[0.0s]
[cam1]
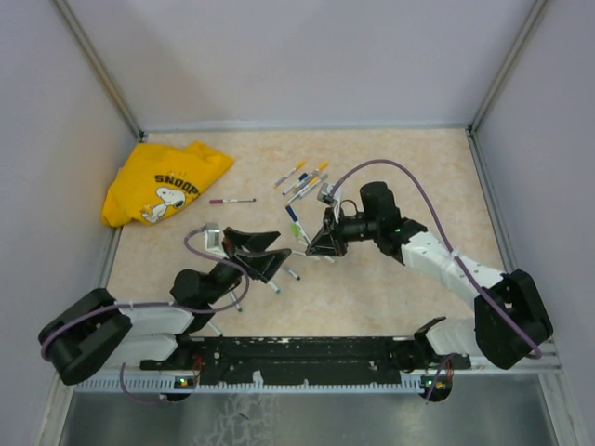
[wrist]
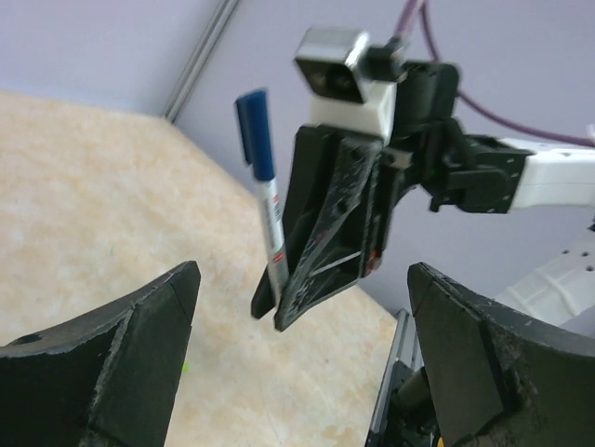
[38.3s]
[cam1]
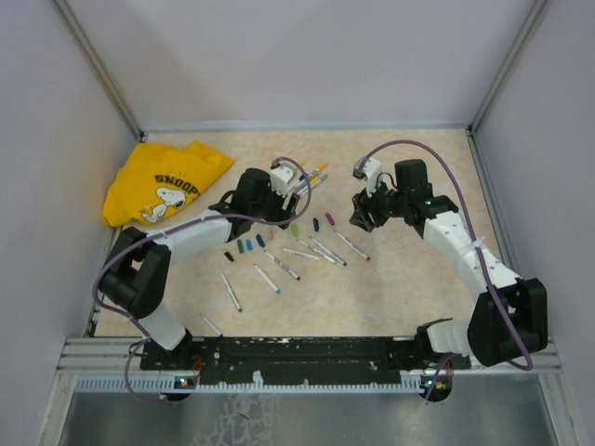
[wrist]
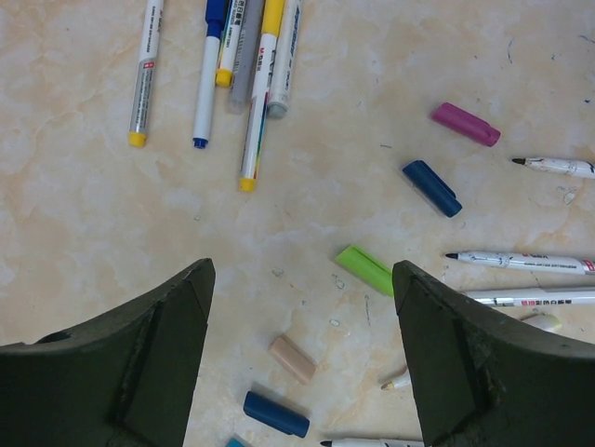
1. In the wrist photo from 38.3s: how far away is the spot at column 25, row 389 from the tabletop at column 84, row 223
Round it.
Around 21 centimeters
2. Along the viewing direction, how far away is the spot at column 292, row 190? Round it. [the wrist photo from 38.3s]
Around 23 centimeters
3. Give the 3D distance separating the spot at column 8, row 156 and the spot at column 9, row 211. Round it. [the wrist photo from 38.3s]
Around 4 centimeters
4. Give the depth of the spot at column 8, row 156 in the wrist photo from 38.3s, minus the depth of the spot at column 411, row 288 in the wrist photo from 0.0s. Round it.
10 centimeters
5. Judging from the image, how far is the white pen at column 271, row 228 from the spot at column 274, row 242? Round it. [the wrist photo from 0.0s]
Around 1 centimeter
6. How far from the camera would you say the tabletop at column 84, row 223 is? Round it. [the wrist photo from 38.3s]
Around 23 centimeters
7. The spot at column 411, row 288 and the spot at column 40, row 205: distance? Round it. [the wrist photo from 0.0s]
Around 43 centimeters
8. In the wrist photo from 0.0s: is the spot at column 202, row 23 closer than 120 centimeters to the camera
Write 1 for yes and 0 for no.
1
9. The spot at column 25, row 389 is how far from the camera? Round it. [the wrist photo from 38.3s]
Around 5 centimeters
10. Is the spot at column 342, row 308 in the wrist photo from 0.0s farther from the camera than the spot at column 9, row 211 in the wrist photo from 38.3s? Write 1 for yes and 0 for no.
1
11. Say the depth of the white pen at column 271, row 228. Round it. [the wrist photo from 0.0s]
Around 19 centimeters
